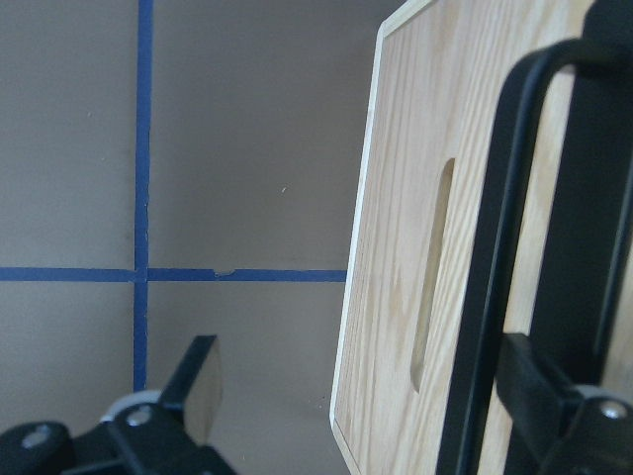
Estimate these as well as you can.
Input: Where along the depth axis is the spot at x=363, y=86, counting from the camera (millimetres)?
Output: 369 millimetres
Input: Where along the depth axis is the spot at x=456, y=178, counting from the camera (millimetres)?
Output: 216 millimetres
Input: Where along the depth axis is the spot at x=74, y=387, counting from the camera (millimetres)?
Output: 357 millimetres
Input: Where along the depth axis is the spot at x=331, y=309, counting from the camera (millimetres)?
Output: 393 millimetres
